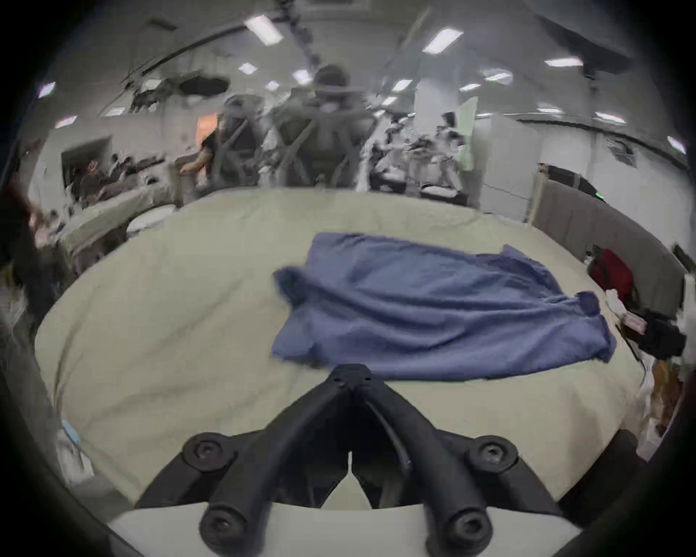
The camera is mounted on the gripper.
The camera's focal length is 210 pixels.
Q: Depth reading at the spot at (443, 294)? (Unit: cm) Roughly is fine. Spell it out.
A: twenty-nine centimetres
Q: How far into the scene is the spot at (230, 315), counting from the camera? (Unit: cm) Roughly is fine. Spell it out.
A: twenty-three centimetres
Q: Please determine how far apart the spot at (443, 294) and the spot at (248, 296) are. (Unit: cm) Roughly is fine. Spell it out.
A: twenty-eight centimetres
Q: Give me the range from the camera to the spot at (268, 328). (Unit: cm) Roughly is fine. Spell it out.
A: twenty-two centimetres
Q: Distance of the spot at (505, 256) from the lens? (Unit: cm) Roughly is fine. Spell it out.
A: forty-one centimetres
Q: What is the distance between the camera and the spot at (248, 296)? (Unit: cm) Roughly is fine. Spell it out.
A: twenty-six centimetres
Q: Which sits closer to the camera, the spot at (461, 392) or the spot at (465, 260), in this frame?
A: the spot at (461, 392)
